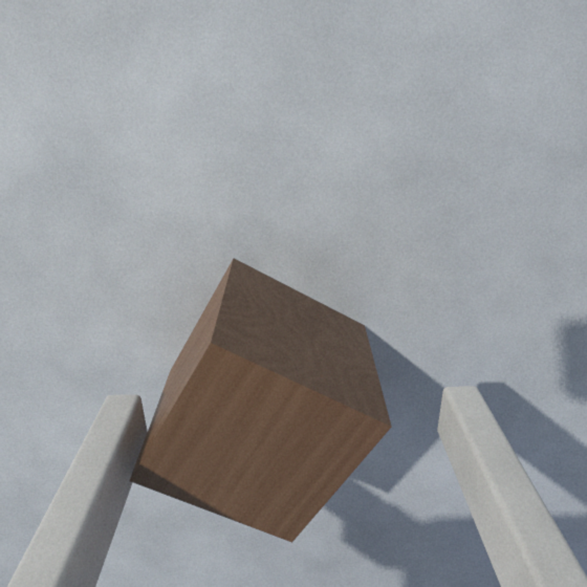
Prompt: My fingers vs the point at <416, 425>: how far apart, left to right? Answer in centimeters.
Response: My estimate is 5.4 centimeters right.

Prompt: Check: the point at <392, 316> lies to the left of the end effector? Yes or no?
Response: No.

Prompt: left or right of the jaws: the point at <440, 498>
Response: It's right for the point at <440, 498>.

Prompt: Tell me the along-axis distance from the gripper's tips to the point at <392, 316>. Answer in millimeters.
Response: 30 millimeters from the fingertips.

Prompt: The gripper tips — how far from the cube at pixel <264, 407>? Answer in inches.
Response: 1.4 inches.

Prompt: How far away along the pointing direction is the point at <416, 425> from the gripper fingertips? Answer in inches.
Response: Estimated 1.2 inches.

